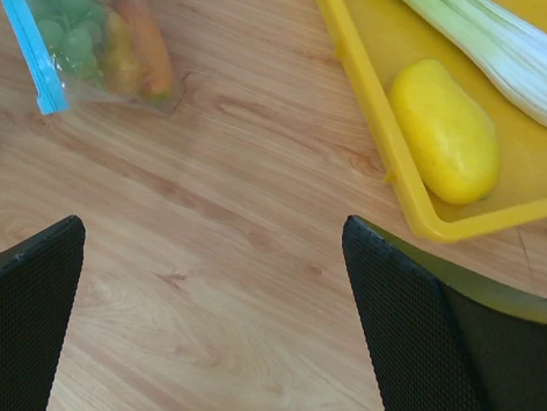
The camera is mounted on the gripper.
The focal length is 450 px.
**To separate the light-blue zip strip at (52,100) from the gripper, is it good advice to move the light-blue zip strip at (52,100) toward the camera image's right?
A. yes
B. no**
B

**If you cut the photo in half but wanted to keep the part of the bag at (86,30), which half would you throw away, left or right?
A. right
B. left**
A

